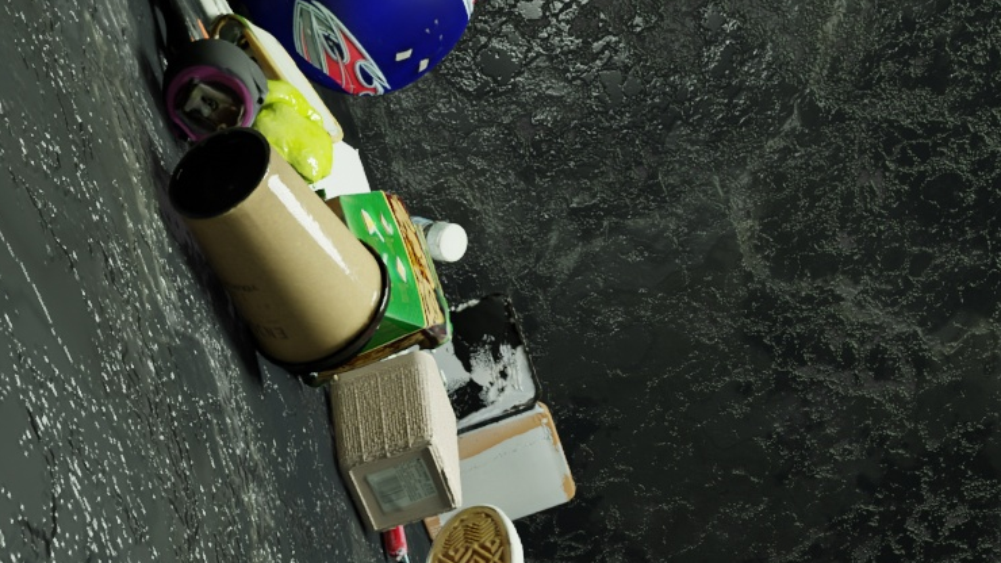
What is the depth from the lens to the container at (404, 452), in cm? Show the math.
Opposite edges: (374, 362), (422, 520)
Real size across the view ≈ 12.9 cm
Size in pixels = √((422 − 374)² + (520 − 362)²) = 165 px
Focal length ≈ 1240 px
Distance = focal length × real size ÷ size in pixels = 1240 × 12.9 ÷ 165 = 96.9 cm
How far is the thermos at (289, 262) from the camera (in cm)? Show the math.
Opposite edges: (210, 135), (342, 353)
Real size across the view ≈ 14.3 cm
Size in pixels = √((342 − 210)² + (353 − 135)²) = 255 px
Distance = focal length × real size ÷ size in pixels = 1240 × 14.3 ÷ 255 = 69.5 cm
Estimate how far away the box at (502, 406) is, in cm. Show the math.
Opposite edges: (457, 306), (527, 516)
Real size across the view ≈ 24.6 cm
Size in pixels = √((527 − 457)² + (516 − 306)²) = 221 px
Distance = focal length × real size ÷ size in pixels = 1240 × 24.6 ÷ 221 = 138.0 cm
